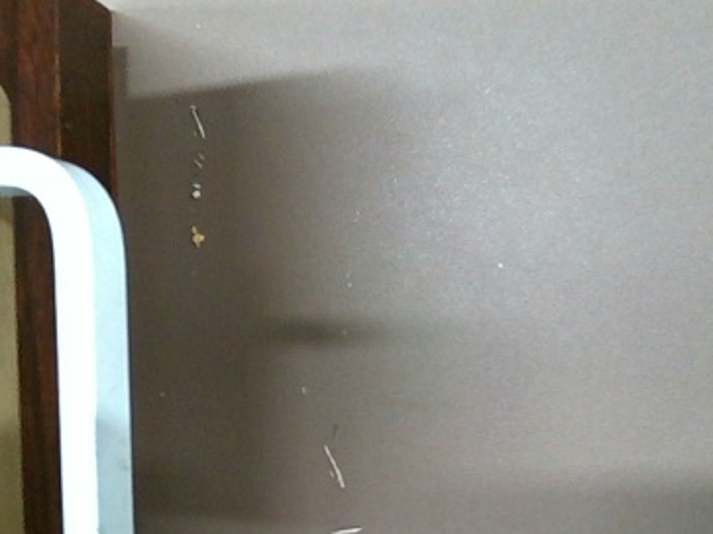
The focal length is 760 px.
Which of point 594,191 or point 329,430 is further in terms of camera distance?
point 329,430

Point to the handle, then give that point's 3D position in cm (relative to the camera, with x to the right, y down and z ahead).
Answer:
[95,450], at (-4.6, 3.2, 13.1)

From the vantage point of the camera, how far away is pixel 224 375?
0.955 feet

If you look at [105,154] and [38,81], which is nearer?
[38,81]

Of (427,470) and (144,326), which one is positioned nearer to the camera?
(427,470)

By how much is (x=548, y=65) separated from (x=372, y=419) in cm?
13.6

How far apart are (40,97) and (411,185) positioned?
13.1 cm

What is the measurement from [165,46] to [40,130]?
13.5 cm

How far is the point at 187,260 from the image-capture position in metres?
0.298

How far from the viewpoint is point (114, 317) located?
5.44 inches

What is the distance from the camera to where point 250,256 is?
290mm

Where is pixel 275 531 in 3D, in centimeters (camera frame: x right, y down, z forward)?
(-3.1, 10.1, 28.2)

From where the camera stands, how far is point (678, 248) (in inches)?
9.71

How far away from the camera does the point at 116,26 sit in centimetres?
31.1

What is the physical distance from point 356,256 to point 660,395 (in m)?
0.114

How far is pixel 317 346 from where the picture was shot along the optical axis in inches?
11.06

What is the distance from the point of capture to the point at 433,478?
26.6 cm

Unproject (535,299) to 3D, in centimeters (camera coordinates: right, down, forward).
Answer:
(6.1, 1.1, 25.9)
